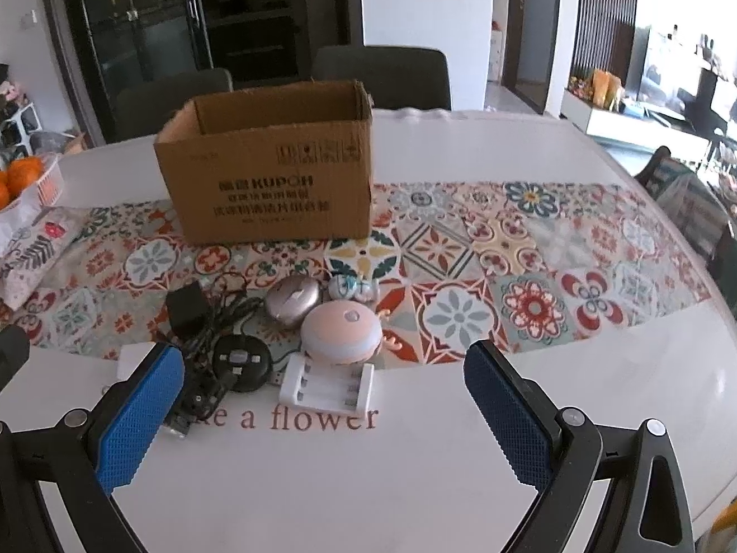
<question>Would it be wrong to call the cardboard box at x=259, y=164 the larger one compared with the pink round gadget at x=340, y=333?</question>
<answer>No</answer>
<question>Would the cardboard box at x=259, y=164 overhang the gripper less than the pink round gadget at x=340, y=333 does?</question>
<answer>No</answer>
